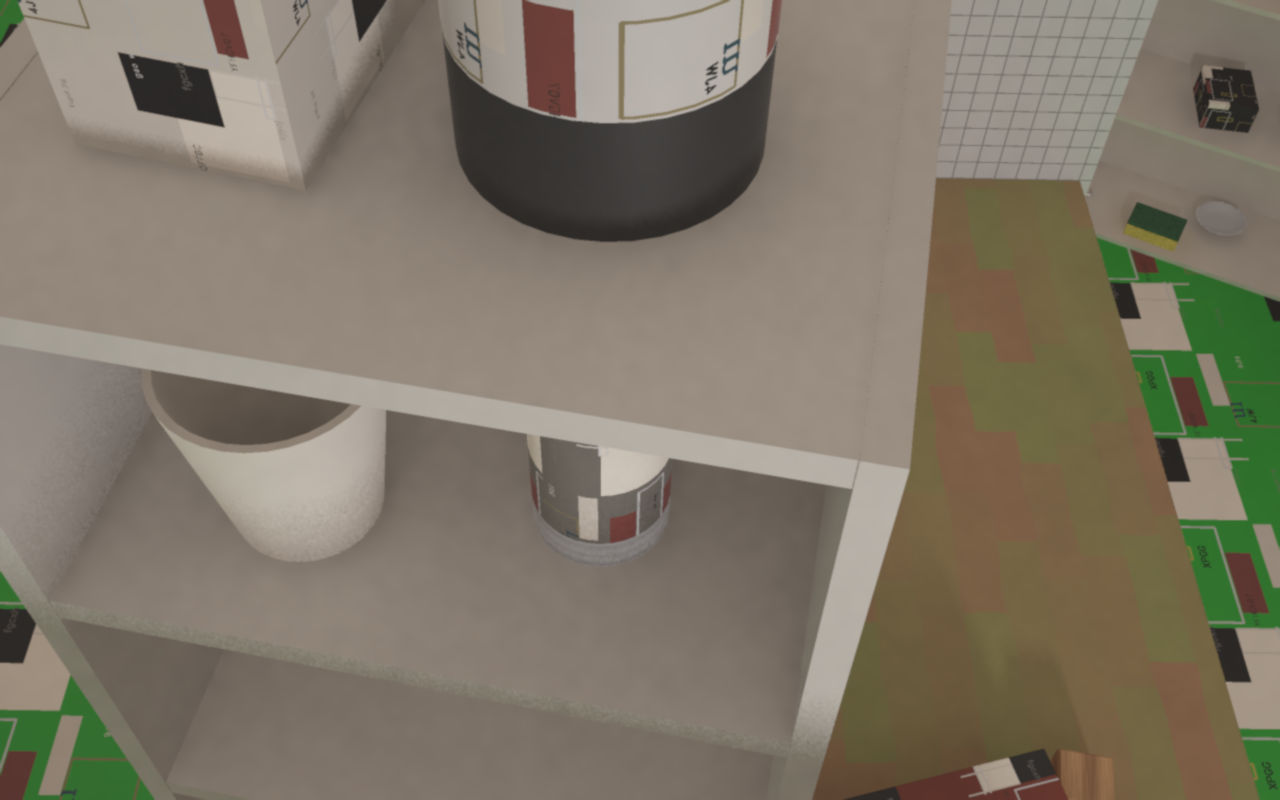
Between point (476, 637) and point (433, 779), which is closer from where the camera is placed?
point (476, 637)

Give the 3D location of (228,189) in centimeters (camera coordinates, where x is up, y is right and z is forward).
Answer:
(5.7, -11.2, 36.4)

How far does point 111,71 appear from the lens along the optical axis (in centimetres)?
34.8

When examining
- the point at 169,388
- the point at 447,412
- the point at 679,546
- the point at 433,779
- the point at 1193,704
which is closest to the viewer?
the point at 447,412

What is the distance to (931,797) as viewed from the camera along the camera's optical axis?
0.844m

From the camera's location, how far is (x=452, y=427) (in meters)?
0.507

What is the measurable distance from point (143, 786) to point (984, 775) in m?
1.262

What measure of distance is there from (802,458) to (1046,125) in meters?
1.032

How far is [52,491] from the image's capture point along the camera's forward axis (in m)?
0.448

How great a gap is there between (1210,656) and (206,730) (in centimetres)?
72.3

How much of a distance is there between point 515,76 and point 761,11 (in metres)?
0.061

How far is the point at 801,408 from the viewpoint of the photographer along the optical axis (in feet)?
1.050

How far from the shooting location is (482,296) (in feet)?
1.119

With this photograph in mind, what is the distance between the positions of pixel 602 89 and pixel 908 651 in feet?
2.432

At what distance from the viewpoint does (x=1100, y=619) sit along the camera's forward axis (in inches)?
39.33

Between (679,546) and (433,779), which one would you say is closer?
(679,546)

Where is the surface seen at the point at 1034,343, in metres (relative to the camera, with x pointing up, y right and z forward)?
(0.049, 0.344, 1.170)

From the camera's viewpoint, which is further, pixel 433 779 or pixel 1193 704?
pixel 1193 704

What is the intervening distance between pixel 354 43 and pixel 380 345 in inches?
3.83

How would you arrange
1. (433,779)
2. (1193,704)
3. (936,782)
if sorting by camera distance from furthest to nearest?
(1193,704), (936,782), (433,779)

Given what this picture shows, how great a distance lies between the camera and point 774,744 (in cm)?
43.3

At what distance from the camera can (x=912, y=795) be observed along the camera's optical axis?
84.5 centimetres

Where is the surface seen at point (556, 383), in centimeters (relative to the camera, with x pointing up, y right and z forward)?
(0.4, -2.0, 32.4)
